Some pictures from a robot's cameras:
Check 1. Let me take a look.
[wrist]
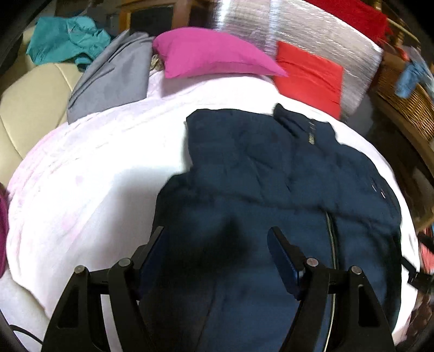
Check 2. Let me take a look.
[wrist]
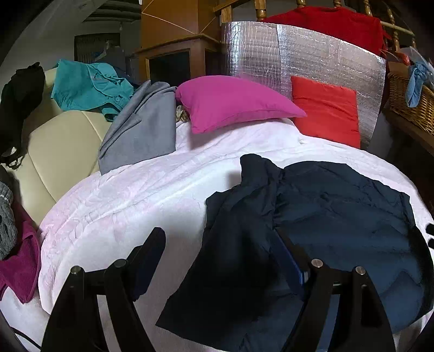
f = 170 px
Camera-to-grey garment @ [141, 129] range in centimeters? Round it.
48 cm
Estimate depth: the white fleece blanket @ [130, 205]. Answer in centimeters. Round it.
30 cm
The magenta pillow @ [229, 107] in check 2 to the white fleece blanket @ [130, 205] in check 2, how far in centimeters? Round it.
35 cm
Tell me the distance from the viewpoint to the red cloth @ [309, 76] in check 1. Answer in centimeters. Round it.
59 cm
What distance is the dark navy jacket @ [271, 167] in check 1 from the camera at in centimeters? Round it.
20 cm
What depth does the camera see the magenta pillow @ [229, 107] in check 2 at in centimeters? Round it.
42 cm
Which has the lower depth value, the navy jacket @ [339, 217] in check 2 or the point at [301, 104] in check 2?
the navy jacket @ [339, 217] in check 2
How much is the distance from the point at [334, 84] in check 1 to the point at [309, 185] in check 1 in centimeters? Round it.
82 cm
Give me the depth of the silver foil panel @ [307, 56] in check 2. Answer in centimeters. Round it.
61 cm
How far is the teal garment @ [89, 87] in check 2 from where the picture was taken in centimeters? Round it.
44 cm
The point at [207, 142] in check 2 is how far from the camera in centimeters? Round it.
52 cm
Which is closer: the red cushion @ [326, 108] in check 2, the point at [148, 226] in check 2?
the point at [148, 226] in check 2
